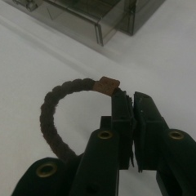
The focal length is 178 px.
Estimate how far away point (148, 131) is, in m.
0.076
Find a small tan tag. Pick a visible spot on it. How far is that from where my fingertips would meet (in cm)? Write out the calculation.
Where the fingertips would meet: pixel (126, 111), depth ≈ 11.2 cm
Small tan tag: pixel (105, 85), depth ≈ 9.9 cm
Forward = object depth - fingertip depth = 9.9 - 11.2 = -1.3 cm
Right of the fingertips ≈ -1.2 cm
Down from the fingertips ≈ -1.6 cm
Total distance = √(forward² + right² + down²) = √((-1.3)² + (-1.2)² + (-1.6)²) = 2.4 cm
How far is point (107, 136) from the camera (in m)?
0.073
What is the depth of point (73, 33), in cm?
25.7
